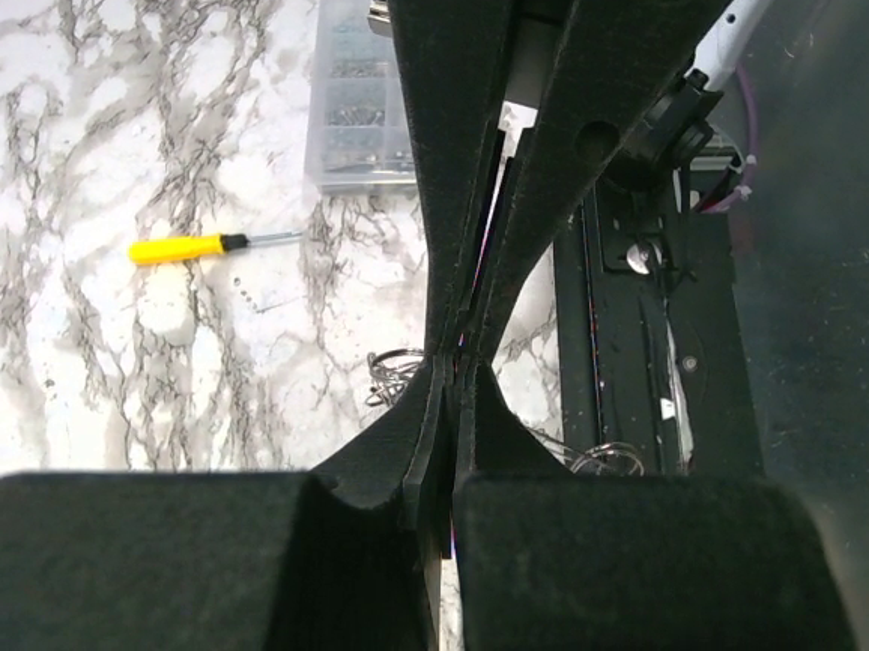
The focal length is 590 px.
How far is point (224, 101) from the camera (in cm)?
56.4
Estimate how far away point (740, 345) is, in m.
0.488
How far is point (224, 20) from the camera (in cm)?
59.6
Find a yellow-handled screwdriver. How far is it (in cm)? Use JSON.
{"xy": [172, 248], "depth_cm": 49.7}
